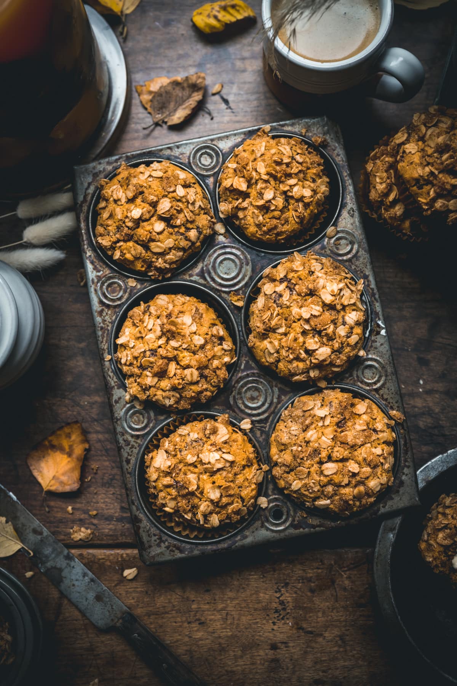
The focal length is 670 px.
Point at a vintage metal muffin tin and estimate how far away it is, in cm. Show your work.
Location: (245, 374)
Edge pixels: (211, 138), (266, 542)
Size in the image = √((266 − 211)² + (542 − 138)²) = 408 px
Physical size ≈ 24.7 cm
Distance from the camera = focal length × physical size / size in the image = 670 × 24.7 / 408 = 40.6 cm
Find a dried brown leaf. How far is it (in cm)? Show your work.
Location: (172, 97)
Edge pixels: (143, 105), (204, 88)
Size in the image = √((204 − 143)² + (105 − 88)²) = 63 px
Physical size ≈ 4.2 cm
Distance from the camera = focal length × physical size / size in the image = 670 × 4.2 / 63 = 44.7 cm
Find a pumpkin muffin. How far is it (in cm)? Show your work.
Location: (307, 318)
Edge pixels: (296, 380), (318, 256)
Size in the image = √((318 − 296)² + (380 − 256)²) = 126 px
Physical size ≈ 7.4 cm
Distance from the camera = focal length × physical size / size in the image = 670 × 7.4 / 126 = 39.3 cm
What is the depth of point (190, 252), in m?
0.405
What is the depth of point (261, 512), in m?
0.396
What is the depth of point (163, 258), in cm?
39.8
